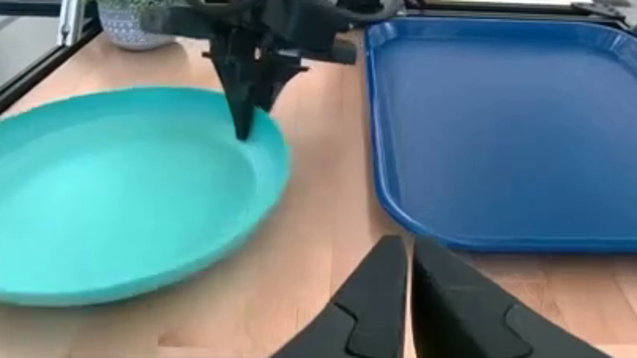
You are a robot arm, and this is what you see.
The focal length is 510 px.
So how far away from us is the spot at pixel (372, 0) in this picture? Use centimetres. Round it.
~71 centimetres
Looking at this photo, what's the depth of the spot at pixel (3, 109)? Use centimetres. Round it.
~54 centimetres
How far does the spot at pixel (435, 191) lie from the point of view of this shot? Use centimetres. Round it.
~40 centimetres
